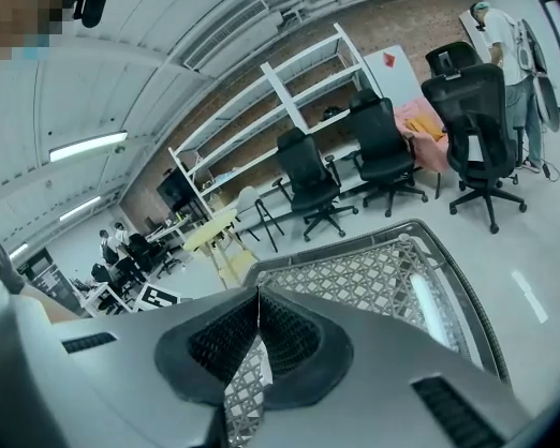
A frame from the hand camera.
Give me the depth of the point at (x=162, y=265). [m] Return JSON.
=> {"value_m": 3.530}
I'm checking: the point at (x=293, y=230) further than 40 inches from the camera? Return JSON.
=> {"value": true}
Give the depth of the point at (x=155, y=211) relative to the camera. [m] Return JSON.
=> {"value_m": 3.952}
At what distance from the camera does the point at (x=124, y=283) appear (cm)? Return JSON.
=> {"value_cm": 308.8}
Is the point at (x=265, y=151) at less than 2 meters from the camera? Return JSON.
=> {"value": false}
